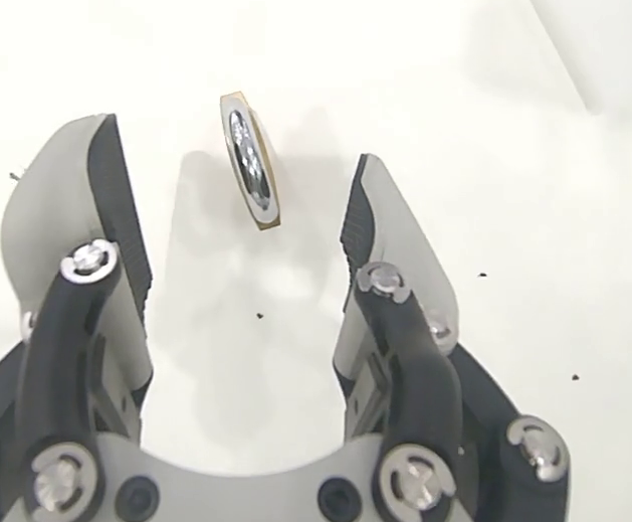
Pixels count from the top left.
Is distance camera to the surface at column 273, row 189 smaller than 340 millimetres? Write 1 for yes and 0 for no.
1
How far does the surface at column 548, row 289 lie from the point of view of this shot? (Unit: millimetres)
201 millimetres.
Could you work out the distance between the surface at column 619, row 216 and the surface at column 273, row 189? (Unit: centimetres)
13.6 centimetres.
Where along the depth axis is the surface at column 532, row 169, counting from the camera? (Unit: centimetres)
19.0 centimetres.
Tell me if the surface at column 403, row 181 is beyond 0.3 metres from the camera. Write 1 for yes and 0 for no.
0
